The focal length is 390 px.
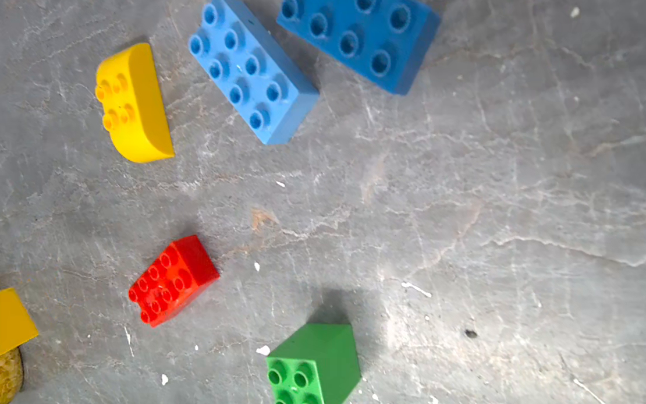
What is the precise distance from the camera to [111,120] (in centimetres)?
25.1

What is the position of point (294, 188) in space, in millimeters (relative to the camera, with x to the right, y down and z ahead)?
(-15, -6, 218)

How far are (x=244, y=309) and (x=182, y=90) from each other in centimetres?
13.1

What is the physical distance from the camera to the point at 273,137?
0.654 feet

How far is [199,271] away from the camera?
251 millimetres

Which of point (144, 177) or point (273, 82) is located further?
point (144, 177)

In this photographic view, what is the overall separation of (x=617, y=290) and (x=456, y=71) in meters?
0.105

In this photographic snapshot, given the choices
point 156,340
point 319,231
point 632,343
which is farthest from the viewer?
point 156,340

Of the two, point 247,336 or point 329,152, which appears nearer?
point 329,152

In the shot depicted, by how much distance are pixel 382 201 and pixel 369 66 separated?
0.059 m

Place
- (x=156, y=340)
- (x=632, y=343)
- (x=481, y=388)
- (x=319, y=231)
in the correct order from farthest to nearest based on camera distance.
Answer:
(x=156, y=340), (x=319, y=231), (x=481, y=388), (x=632, y=343)

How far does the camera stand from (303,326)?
0.226 metres

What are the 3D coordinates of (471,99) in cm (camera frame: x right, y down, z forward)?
(6.3, -3.9, 16.3)

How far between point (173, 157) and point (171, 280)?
7.3cm

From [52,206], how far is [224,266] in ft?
0.628

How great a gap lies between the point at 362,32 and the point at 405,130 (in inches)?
1.69

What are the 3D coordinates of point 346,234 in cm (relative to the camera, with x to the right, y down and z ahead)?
(1.3, 1.7, 20.5)

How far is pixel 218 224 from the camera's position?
252 millimetres

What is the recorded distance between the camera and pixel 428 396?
0.638 ft

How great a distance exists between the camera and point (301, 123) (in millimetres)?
209

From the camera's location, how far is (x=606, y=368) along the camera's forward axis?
0.490 feet

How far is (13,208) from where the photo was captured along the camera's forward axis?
38.6cm

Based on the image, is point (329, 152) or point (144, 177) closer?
point (329, 152)
